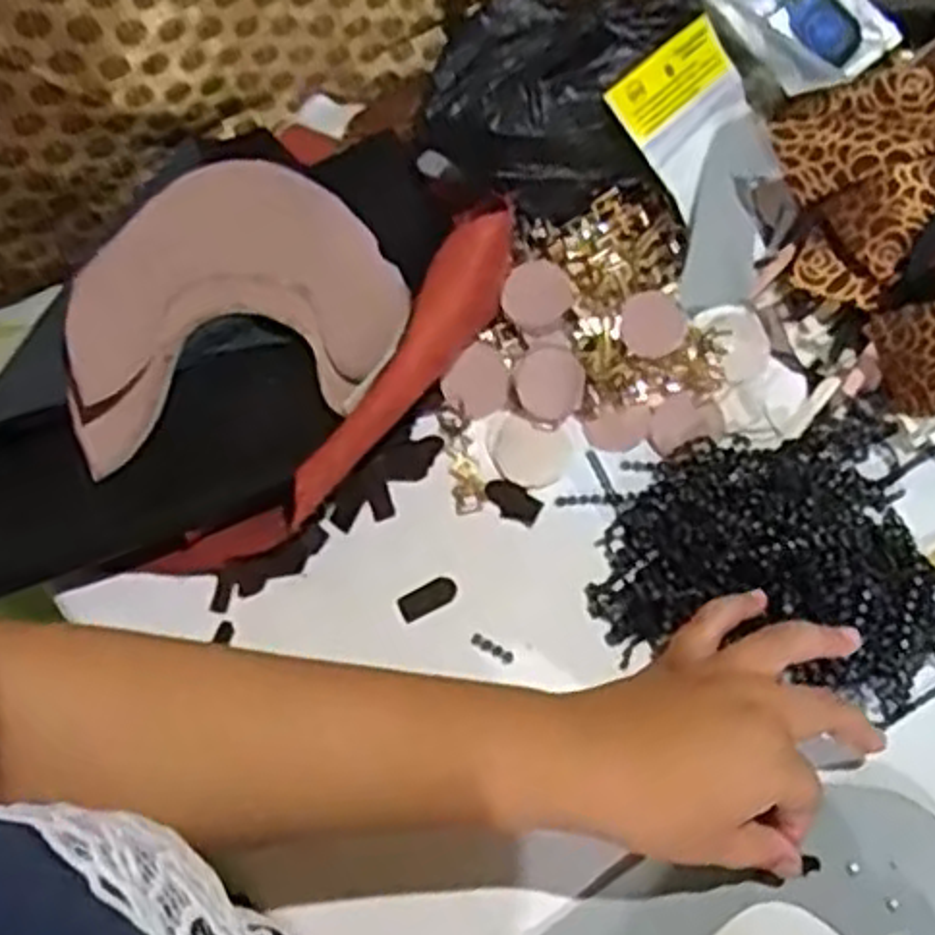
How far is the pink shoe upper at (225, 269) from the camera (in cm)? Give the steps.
Edges: (69, 387), (411, 293)
Real size ≈ 17.9 cm
Size in the image = √((411 - 69)² + (387 - 293)²) = 355 px
Focal length ≈ 1070 px
Depth = focal length · real size / size in the image = 1070 · 17.9 / 355 = 54.0 cm
